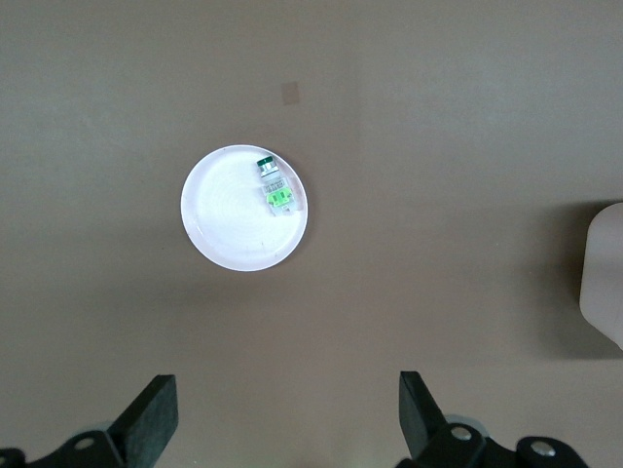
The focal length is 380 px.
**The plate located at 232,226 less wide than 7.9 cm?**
nope

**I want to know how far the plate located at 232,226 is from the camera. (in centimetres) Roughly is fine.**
It's roughly 57 cm from the lens.

